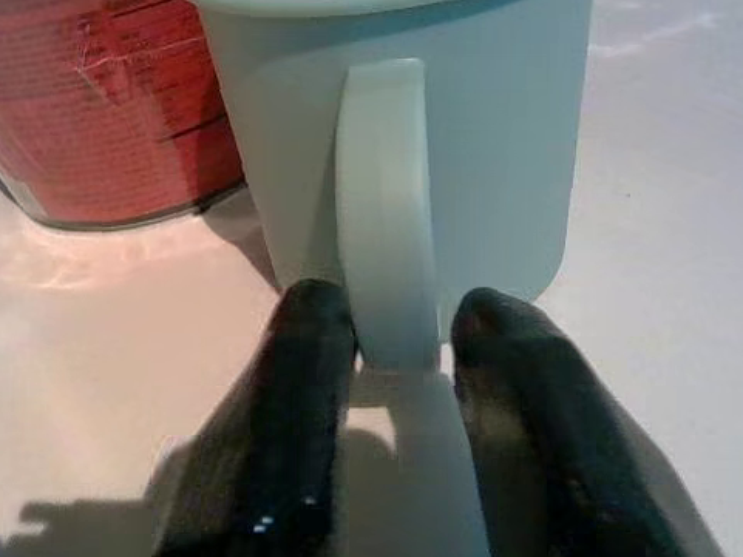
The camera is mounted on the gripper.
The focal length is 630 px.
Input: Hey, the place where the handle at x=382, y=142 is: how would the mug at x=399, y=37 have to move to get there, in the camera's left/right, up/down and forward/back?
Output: left: 0.3 cm, then down: 1.9 cm, then back: 0.9 cm
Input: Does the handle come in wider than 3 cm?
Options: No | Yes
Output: No
